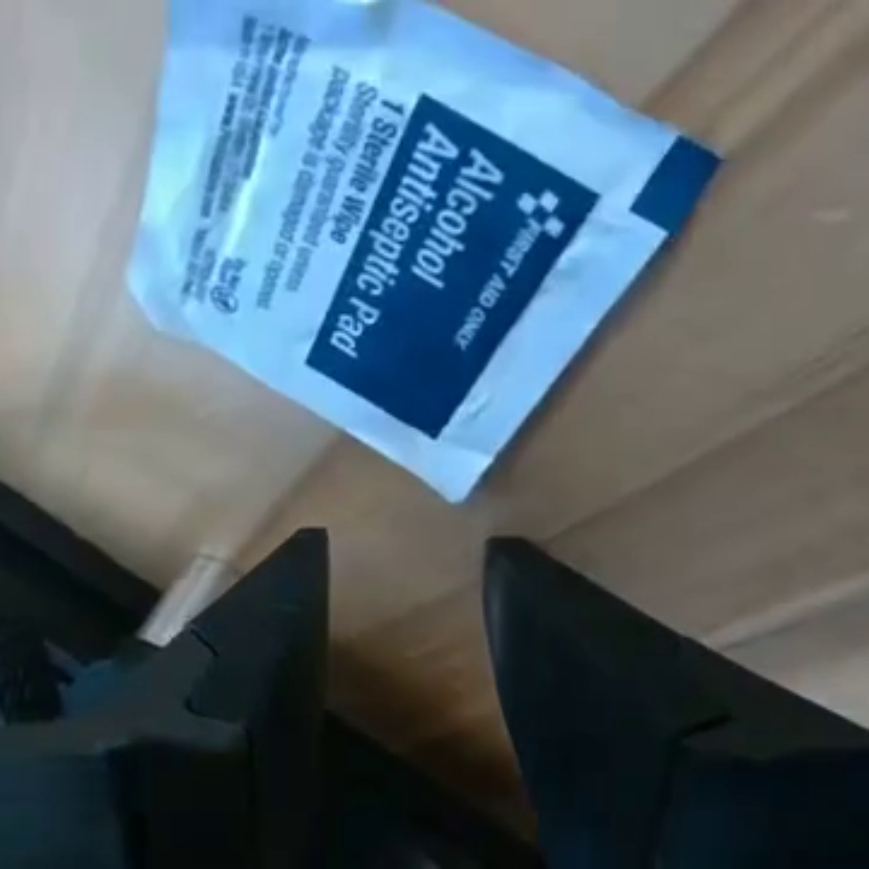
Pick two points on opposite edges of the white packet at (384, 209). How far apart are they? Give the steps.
Real size ≈ 4.9 cm
Endpoints: (163, 79), (591, 332)
Apparent size = √((591 - 163)² + (332 - 79)²) = 497 px
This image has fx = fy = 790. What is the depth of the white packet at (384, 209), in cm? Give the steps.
Distance = focal length × real size / apparent size = 790 × 4.9 / 497 = 7.8 cm
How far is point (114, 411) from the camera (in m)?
0.114
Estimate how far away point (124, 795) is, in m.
0.035
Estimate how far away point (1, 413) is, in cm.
12.5
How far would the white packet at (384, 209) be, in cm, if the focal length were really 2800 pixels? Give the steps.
Distance = focal length × real size / apparent size = 2800 × 4.9 / 497 = 27.6 cm
